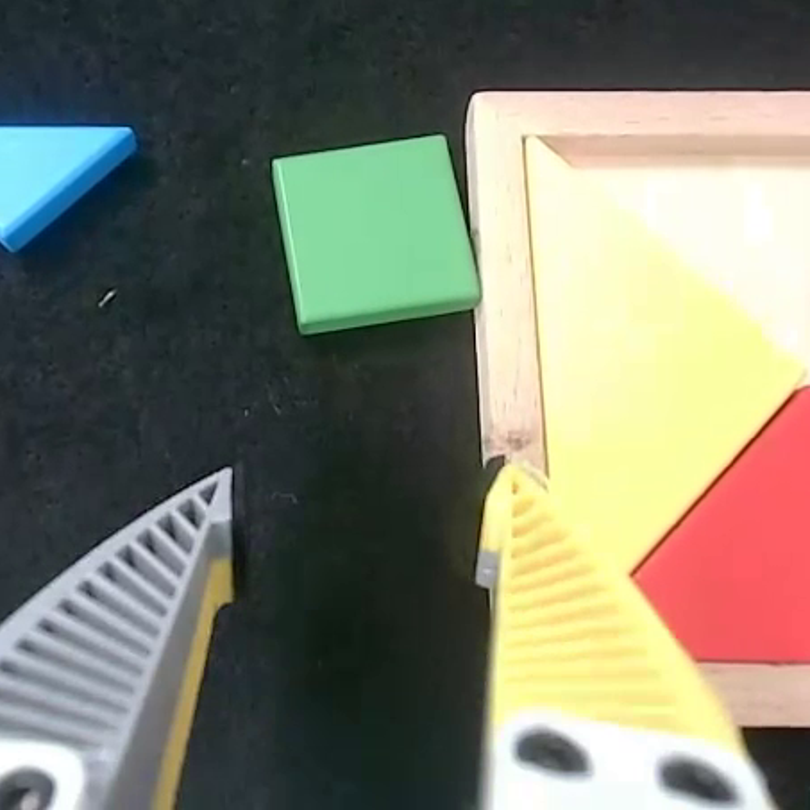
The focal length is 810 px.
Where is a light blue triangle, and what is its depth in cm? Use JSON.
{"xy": [15, 165], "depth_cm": 16.0}
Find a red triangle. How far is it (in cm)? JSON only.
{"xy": [789, 524], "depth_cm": 14.5}
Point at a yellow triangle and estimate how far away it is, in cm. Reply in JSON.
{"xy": [646, 399], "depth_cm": 14.5}
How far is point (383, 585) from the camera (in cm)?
14.8
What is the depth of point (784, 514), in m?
0.145
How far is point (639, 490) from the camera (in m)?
0.141
